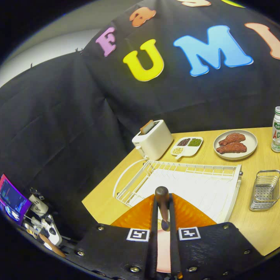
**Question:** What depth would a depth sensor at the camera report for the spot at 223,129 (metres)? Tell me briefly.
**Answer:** Depth: 0.632 m.

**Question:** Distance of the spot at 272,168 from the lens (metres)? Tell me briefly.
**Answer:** Around 0.231 m.

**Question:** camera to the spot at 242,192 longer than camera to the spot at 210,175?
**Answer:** No.

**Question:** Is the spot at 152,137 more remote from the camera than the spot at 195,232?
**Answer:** Yes.

